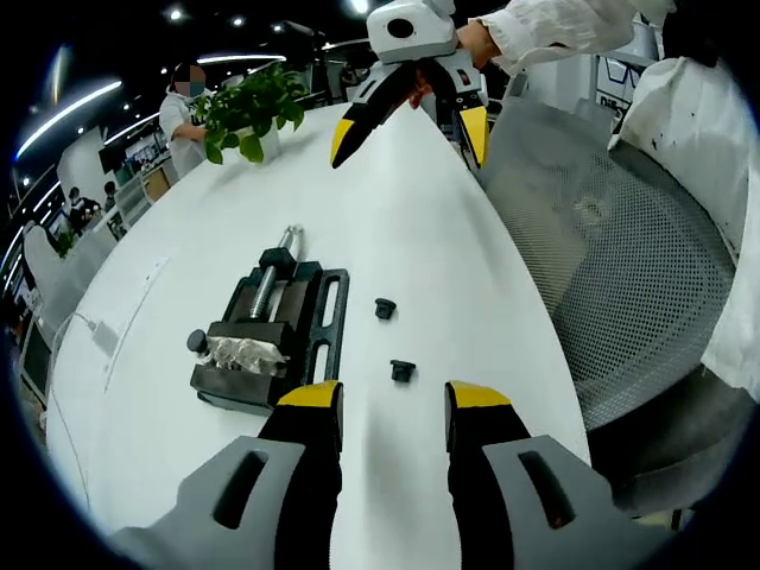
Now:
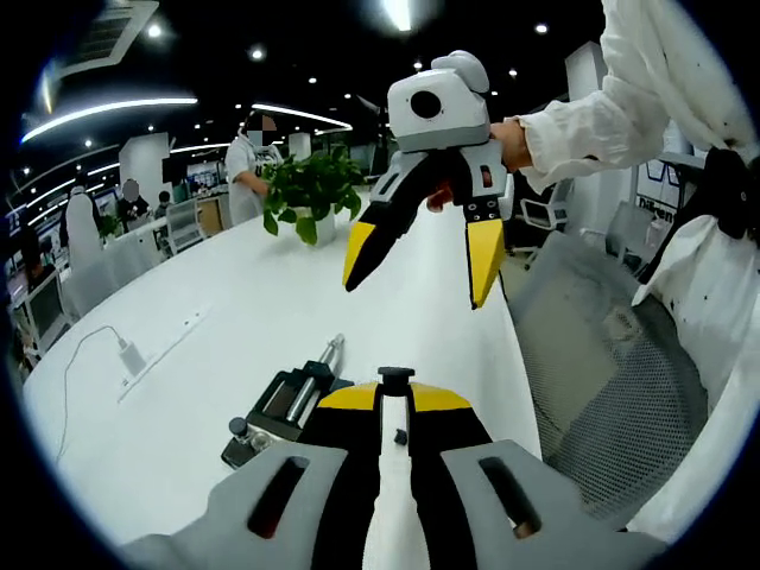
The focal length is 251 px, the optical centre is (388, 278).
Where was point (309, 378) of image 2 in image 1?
[268, 267]
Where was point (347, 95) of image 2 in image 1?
[277, 27]
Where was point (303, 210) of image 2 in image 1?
[244, 131]
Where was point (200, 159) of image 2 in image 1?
[136, 138]
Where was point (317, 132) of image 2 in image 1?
[250, 71]
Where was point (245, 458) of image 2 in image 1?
[210, 380]
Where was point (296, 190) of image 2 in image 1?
[234, 113]
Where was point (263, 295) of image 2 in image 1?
[216, 220]
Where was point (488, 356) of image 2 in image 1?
[463, 219]
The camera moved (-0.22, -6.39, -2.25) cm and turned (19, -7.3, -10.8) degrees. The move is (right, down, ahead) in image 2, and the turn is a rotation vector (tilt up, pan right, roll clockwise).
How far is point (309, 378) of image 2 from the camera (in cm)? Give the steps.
In image 1: (268, 267)
Lens distortion: too large to triangulate
Depth by eye ≈ 25.4 cm
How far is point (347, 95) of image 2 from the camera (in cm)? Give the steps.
In image 1: (277, 27)
Lens distortion: too large to triangulate
Depth by eye ≈ 448.1 cm
